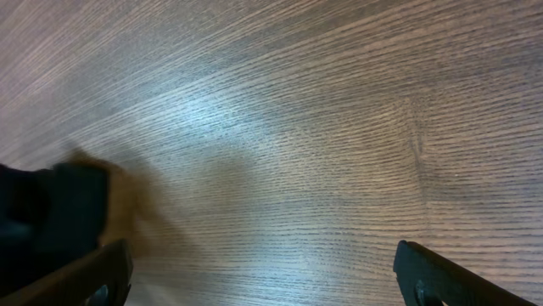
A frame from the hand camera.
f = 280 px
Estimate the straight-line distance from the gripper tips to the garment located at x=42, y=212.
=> 246 mm
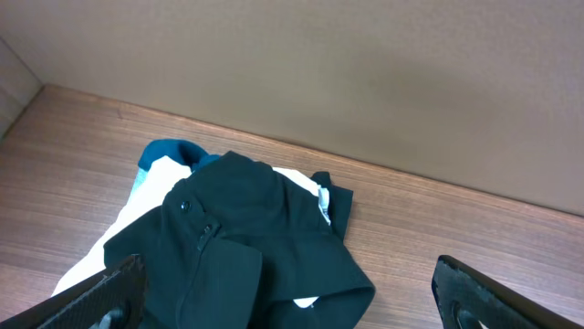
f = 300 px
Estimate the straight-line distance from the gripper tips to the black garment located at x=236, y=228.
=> 199 mm
